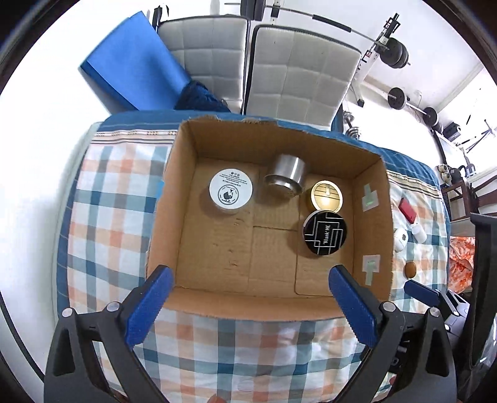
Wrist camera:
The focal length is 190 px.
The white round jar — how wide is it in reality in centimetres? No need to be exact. 7cm
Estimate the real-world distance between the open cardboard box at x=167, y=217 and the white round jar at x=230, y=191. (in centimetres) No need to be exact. 10cm
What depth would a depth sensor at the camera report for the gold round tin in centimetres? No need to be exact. 32cm
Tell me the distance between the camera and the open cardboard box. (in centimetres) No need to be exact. 24cm
